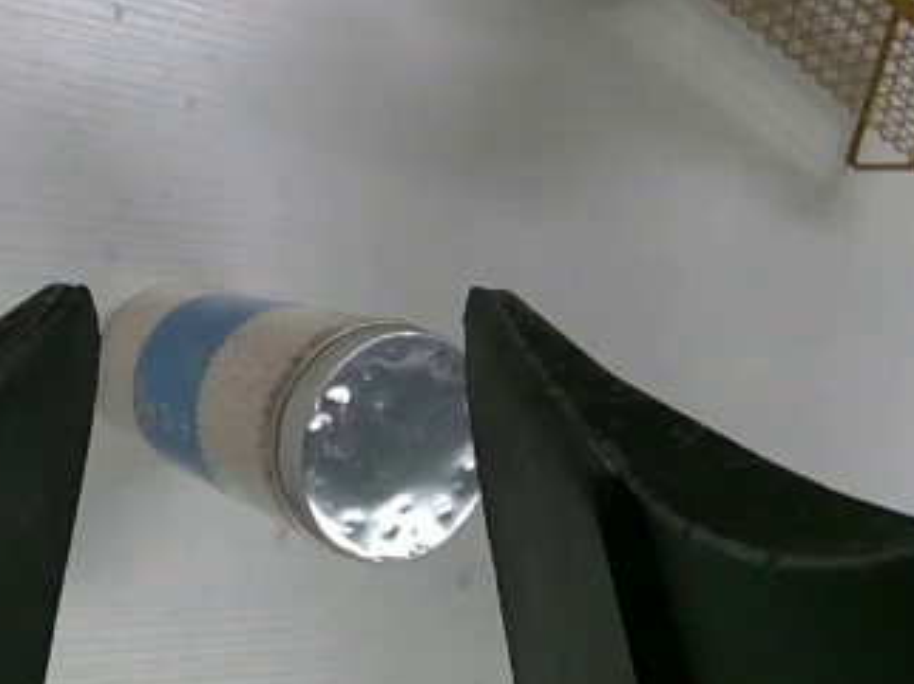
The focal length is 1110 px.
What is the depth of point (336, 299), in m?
0.432
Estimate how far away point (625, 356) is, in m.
0.506
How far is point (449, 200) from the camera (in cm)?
45.9
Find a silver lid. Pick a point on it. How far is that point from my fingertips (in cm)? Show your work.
Where the fingertips would meet: at (279, 313), depth ≈ 14.9 cm
Silver lid: at (376, 438), depth ≈ 26.5 cm
Forward = object depth - fingertip depth = 26.5 - 14.9 = 11.6 cm
Right of the fingertips ≈ 1.8 cm
Down from the fingertips ≈ 4.2 cm
Distance = √(forward² + right² + down²) = √(11.6² + 1.8² + 4.2²) = 12.5 cm
